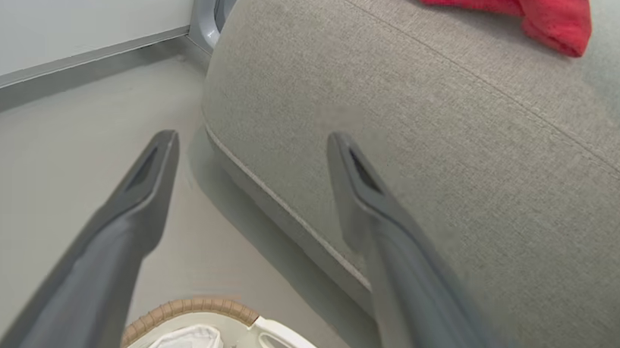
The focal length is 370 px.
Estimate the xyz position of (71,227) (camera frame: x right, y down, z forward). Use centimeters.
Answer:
(-28.4, 6.7, 41.2)

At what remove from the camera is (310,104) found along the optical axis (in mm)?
330

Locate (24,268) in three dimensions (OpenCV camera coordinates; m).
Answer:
(-0.307, 0.107, 0.365)

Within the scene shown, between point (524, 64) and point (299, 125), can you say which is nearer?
point (524, 64)

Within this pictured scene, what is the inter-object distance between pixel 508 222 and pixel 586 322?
8.3 cm

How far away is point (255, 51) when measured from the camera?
344 millimetres

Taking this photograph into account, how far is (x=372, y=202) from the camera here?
0.09 meters

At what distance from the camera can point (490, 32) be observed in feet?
0.99

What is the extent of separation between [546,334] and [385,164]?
0.16 m

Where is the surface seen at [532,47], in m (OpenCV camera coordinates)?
(0.169, -0.098, 0.301)

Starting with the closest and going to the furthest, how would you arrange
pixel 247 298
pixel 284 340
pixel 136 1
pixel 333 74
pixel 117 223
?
pixel 117 223 → pixel 284 340 → pixel 333 74 → pixel 247 298 → pixel 136 1

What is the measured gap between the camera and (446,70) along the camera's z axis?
0.29 meters

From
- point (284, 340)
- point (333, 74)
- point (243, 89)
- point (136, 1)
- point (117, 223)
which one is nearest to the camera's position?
point (117, 223)

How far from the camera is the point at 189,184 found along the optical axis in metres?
0.51

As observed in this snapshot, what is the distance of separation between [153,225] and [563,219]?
28.1 cm

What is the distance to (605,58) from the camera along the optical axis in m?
0.32

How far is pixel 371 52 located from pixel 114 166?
14.93 inches

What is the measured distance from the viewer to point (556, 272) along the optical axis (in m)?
0.29

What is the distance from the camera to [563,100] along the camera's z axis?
0.28m

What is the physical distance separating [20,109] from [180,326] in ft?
1.41

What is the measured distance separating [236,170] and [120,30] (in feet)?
1.03

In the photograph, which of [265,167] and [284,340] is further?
[265,167]

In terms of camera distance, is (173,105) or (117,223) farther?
(173,105)
